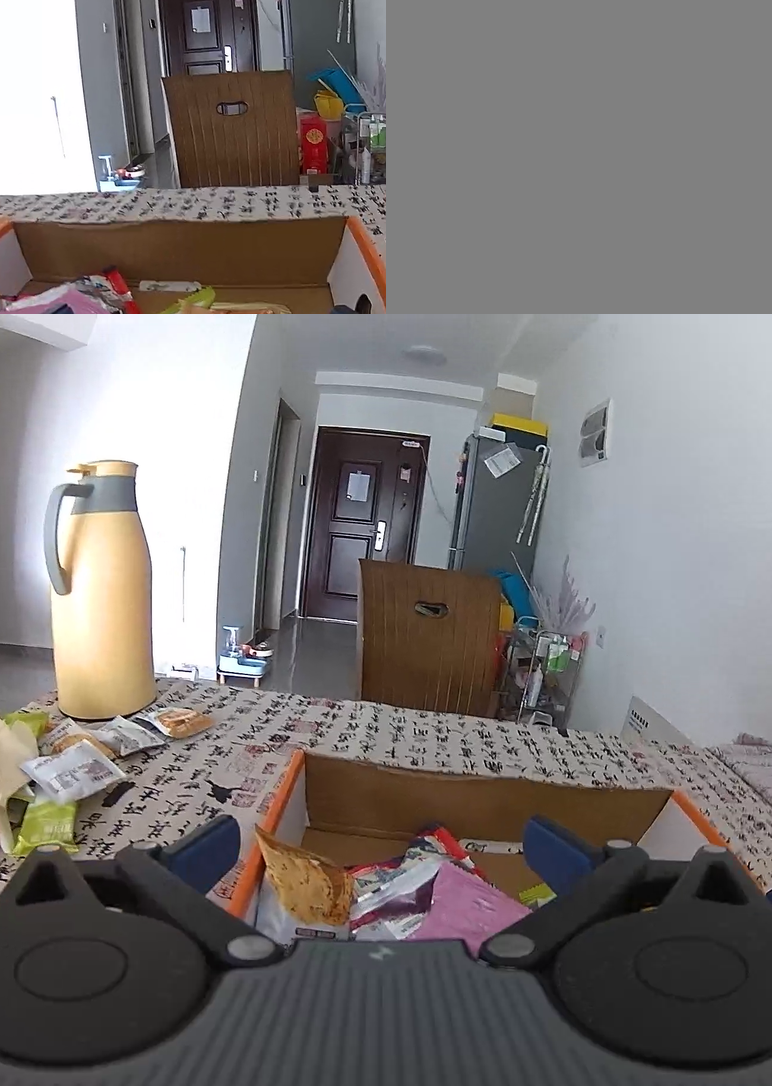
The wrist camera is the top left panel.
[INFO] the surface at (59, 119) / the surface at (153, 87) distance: 1.80 m.
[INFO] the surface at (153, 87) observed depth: 4.41 m.
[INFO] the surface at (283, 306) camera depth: 0.30 m.
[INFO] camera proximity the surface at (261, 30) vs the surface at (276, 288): The surface at (276, 288).
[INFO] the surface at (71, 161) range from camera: 2.84 m.
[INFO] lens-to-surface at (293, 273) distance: 0.32 m.
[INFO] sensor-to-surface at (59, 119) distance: 2.77 m.
